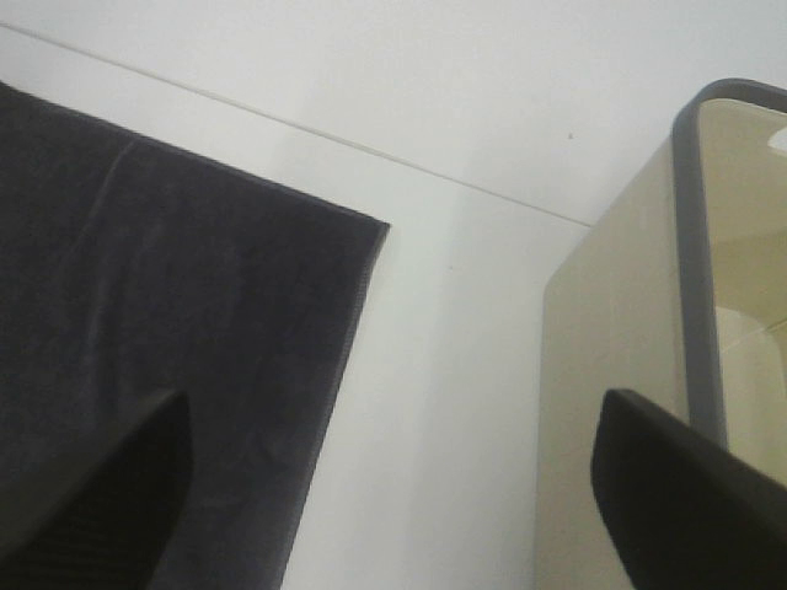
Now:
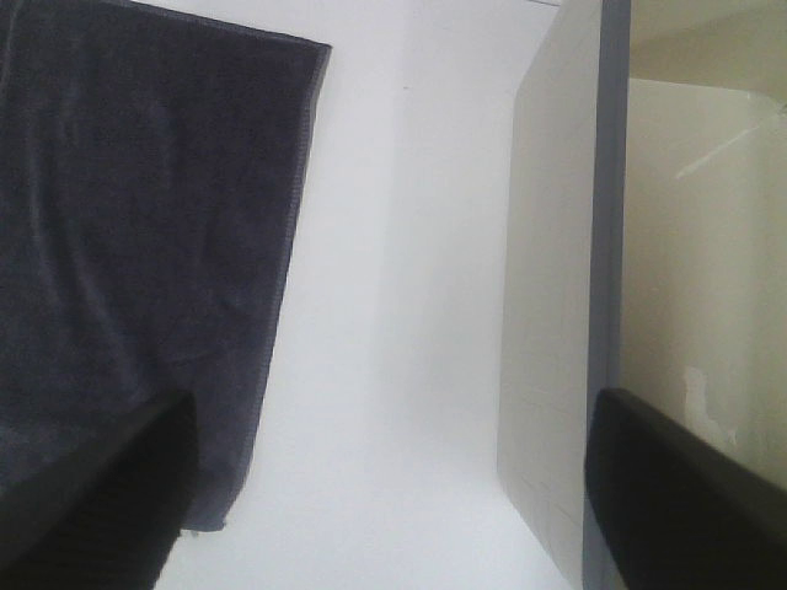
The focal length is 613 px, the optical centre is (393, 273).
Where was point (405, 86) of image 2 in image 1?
[452, 267]
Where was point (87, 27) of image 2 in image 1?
[181, 179]
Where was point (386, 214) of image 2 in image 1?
[429, 378]
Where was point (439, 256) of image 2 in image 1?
[476, 425]
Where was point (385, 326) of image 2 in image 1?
[421, 491]
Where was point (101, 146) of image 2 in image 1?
[171, 280]
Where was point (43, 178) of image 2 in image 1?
[108, 302]
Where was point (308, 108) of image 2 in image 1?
[366, 273]
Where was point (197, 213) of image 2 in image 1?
[251, 353]
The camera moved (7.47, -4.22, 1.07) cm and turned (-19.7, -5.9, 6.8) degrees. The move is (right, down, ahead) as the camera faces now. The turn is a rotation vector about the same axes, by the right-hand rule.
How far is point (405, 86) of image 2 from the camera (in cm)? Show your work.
In image 1: (452, 267)
Lens distortion: small
Corrected for the turn = (452, 267) rotated by (19.7, 5.9, -6.8) degrees = (509, 33)
Parallax in x = 509 - 405 = 104 px
Pixels from centre = 509 - 393 = 116 px
Depth = (focal length × move right - pixels from centre × move ahead) / parallax = (613 × 7.47 - 116 × 1.07) / 104 = (4579.11 - 124.12) / 104 = 4454.99 / 104 = 42.8 cm
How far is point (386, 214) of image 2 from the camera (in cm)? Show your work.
In image 1: (429, 378)
Lens distortion: small
Corrected for the turn = (429, 378) rotated by (19.7, 5.9, -6.8) degrees = (493, 156)
Parallax in x = 493 - 386 = 107 px
Pixels from centre = 493 - 393 = 100 px
Depth = (focal length × move right - pixels from centre × move ahead) / parallax = (613 × 7.47 - 100 × 1.07) / 107 = (4579.11 - 107) / 107 = 4472.11 / 107 = 41.8 cm
